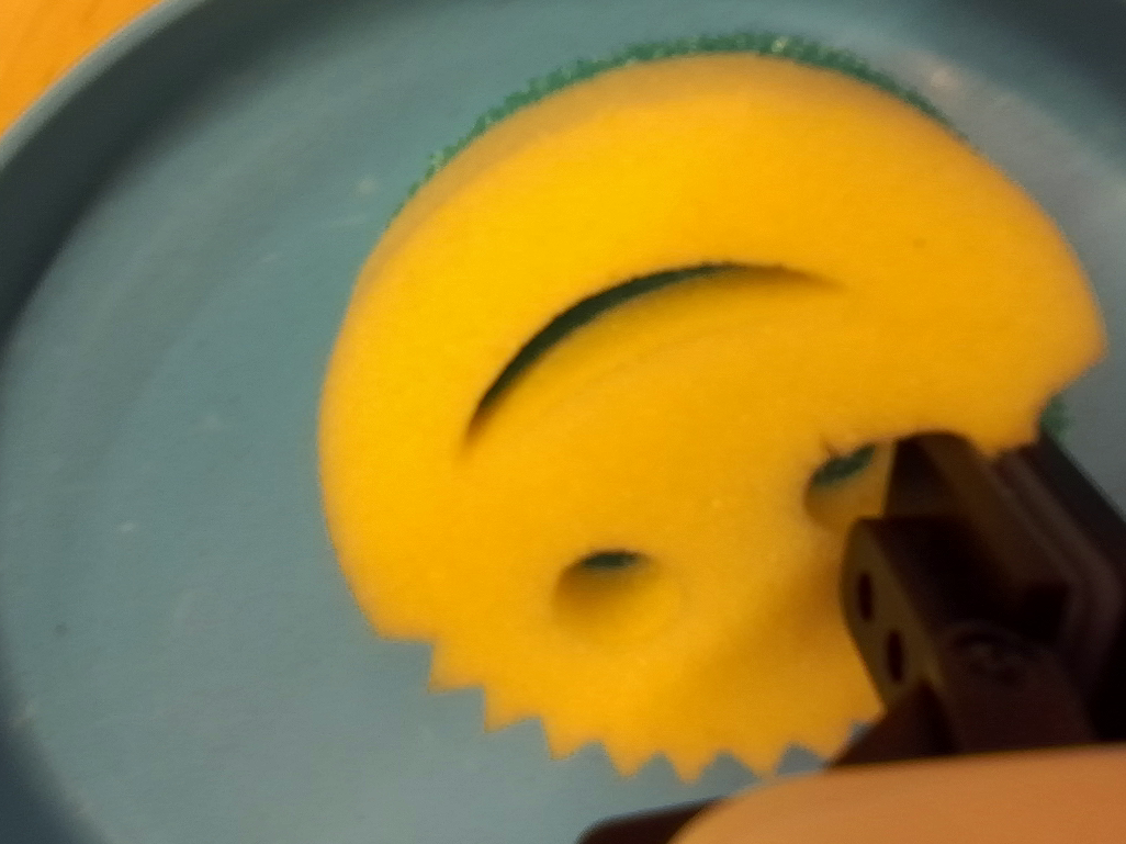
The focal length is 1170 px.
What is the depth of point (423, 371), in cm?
13.9
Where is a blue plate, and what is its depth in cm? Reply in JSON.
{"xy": [240, 823], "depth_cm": 23.4}
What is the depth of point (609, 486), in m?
0.15
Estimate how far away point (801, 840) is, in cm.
7.4
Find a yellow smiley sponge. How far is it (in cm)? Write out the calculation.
Location: (717, 280)
Edges: (486, 700), (873, 83)
Size in the image = sqrt((873 - 486)**2 + (700 - 83)**2) = 728 px
Actual size ~ 9.5 cm
Distance from the camera = focal length * actual size / size in the image = 1170 * 9.5 / 728 = 15.3 cm
